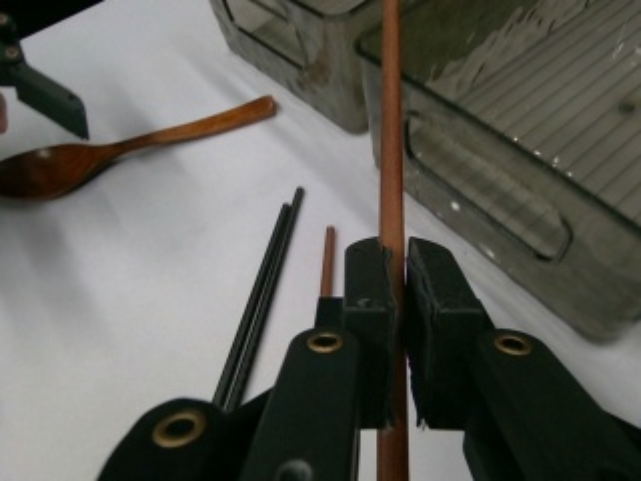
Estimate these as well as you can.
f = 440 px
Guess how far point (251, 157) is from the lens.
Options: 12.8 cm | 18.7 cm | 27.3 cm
27.3 cm
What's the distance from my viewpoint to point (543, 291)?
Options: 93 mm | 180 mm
180 mm
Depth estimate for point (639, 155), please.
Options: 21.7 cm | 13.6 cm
21.7 cm
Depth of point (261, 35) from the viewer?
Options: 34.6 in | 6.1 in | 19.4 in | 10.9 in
10.9 in
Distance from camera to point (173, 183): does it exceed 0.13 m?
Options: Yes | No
Yes
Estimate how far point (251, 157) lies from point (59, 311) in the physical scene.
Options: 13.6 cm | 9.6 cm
13.6 cm
